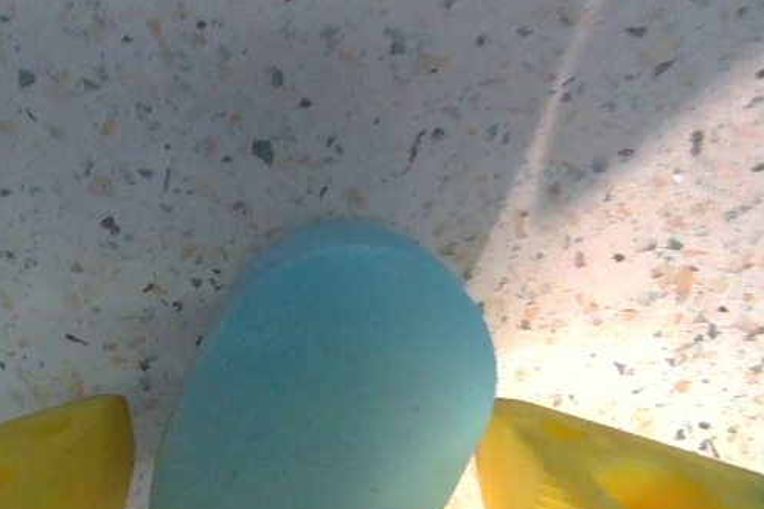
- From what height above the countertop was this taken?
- approximately 3.9 inches
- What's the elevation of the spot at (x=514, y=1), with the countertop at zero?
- approximately 0.0 inches
